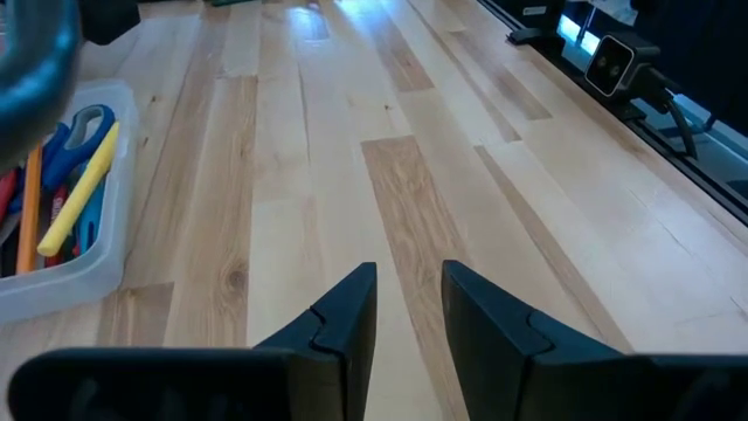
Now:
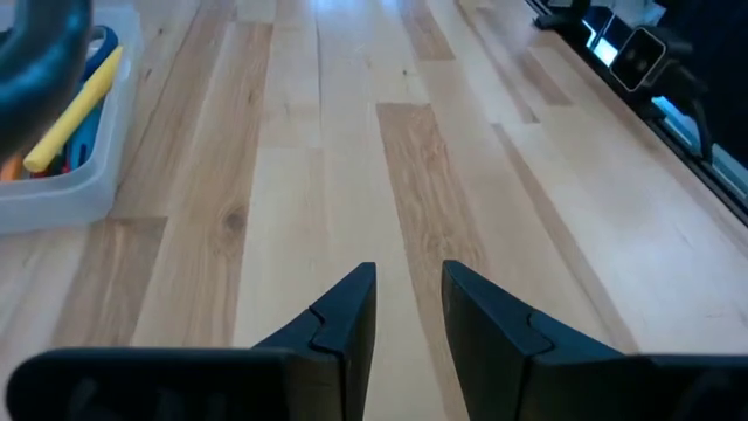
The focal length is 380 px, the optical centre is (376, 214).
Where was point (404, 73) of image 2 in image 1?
[386, 107]
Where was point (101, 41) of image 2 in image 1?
[99, 119]
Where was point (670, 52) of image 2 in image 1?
[639, 56]
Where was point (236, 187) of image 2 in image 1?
[236, 244]
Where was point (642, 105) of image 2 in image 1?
[621, 108]
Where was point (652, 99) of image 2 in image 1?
[630, 101]
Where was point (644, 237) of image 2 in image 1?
[635, 243]
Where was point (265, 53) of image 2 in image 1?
[253, 106]
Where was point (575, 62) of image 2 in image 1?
[552, 73]
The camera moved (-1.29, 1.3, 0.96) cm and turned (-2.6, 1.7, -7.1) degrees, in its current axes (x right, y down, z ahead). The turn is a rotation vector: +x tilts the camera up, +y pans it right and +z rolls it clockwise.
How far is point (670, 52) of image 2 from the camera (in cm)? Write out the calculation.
Match in image 1: (639, 56)
Lens distortion: small
Without the rotation = (639, 56) rotated by (2.6, -1.7, 7.1) degrees = (646, 72)
Disparity in x = 646 - 670 = -24 px
Pixels from centre = 646 - 376 = 270 px
Depth = (focal length · move right - pixels from centre · move ahead) / disparity = (380 · (-1.29) - 270 · 0.96) / (-24) = (-490.2 - 259.2) / (-24) = -749.4 / (-24) = 31.2 cm
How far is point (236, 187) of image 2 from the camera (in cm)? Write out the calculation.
Match in image 1: (236, 244)
Lens distortion: small
Without the rotation = (236, 244) rotated by (2.6, -1.7, 7.1) degrees = (222, 209)
Disparity in y = 209 - 187 = 22 px
Pixels from centre = 209 - 214 = -5 px
Depth = (focal length · move down - pixels from centre · move ahead) / disparity = (380 · 1.3 - (-5) · 0.96) / 22 = (494 - (-4.8)) / 22 = 498.8 / 22 = 22.7 cm
